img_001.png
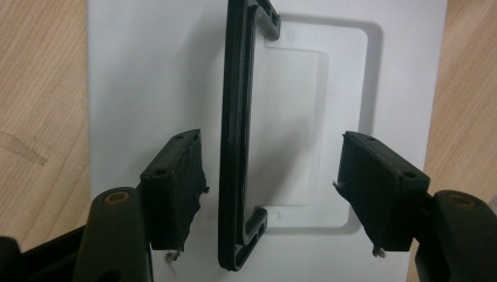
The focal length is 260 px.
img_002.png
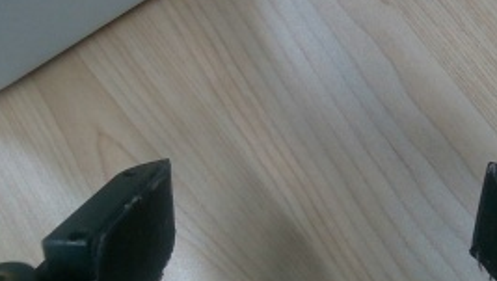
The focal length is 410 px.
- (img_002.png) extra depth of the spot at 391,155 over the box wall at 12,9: 2 centimeters
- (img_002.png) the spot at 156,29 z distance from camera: 17 centimeters
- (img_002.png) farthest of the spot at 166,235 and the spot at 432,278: The spot at 432,278
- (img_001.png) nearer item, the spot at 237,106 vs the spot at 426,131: The spot at 237,106
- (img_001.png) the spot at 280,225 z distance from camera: 16 centimeters
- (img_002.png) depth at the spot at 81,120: 16 centimeters
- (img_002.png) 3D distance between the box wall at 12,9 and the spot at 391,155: 14 centimeters
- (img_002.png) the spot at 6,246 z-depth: 15 centimeters
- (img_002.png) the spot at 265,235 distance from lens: 15 centimeters
